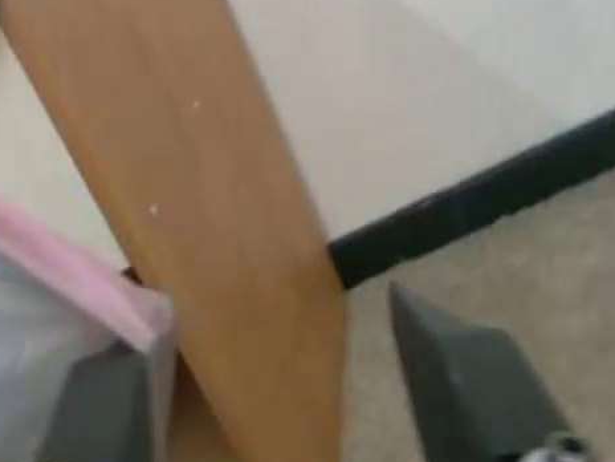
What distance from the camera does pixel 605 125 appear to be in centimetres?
72.2

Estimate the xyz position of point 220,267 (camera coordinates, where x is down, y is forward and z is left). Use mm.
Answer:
(22, 516, 71)

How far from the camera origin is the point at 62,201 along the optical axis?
410 millimetres

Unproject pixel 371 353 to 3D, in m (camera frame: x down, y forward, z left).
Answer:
(0.103, 0.725, -0.070)

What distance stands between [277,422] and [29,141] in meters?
0.26

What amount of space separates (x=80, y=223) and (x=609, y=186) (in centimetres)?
55.0

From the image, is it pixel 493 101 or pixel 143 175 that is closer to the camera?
pixel 143 175

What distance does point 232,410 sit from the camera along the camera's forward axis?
1.573ft

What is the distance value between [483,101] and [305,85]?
0.632 ft

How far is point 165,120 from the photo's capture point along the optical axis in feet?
1.62

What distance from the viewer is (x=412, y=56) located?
71.1cm

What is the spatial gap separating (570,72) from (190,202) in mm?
433

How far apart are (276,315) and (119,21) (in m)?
0.24

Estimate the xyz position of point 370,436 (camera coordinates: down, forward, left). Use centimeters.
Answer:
(15.4, 64.6, -6.1)

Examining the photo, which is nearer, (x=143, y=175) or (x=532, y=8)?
(x=143, y=175)

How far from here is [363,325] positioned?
76.1cm

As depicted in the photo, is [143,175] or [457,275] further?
[457,275]

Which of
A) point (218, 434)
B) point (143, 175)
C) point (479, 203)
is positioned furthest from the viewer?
point (479, 203)

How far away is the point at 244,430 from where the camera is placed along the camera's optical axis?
48.8 cm

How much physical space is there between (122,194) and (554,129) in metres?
0.51

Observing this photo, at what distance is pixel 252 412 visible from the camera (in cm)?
49.9

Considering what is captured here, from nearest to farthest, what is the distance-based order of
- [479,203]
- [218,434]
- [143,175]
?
[143,175], [218,434], [479,203]

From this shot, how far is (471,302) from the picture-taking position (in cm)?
70.0
